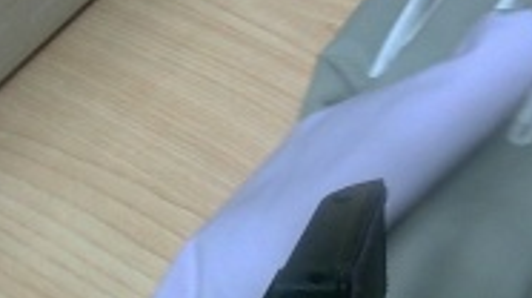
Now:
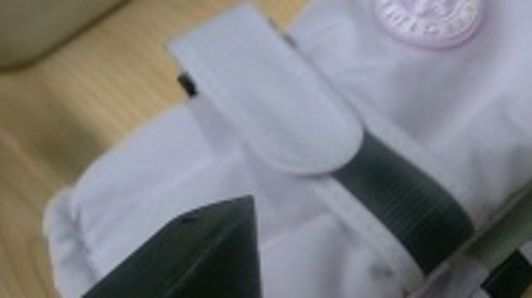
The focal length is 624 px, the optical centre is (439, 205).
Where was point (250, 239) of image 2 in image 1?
on the gripper
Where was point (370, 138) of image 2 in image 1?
out of view
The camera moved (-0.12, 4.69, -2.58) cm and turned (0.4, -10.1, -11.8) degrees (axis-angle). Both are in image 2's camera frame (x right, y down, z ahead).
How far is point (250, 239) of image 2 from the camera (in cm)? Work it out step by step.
Same point in image 1: it moves with the camera, so can't triangulate
Depth ≈ 9.0 cm
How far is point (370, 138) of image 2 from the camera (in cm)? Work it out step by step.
Same point in image 1: out of view, so can't triangulate
Depth ≈ 14.4 cm
